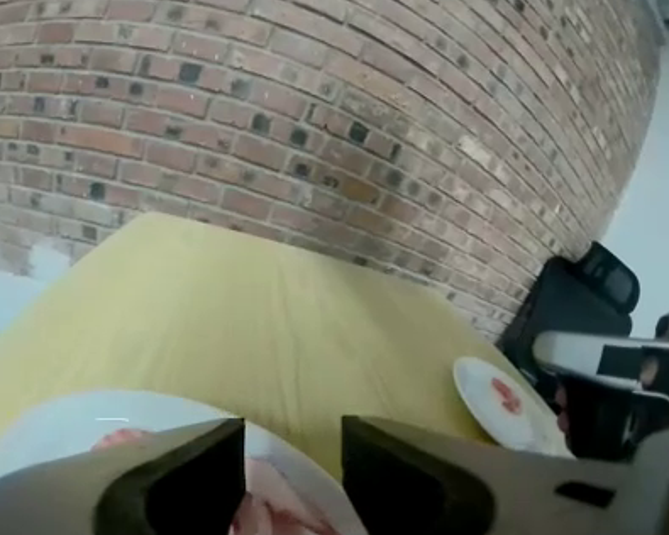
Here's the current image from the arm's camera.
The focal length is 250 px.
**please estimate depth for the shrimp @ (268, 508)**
Roughly 8.6 cm.

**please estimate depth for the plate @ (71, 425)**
Roughly 6.7 cm.

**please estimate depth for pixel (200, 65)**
Roughly 40.3 cm.

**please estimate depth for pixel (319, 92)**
Roughly 49.4 cm.

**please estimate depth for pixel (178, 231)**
Roughly 31.5 cm.

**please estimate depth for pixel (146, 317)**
Roughly 16.1 cm.

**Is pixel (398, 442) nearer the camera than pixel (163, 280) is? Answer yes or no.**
Yes.

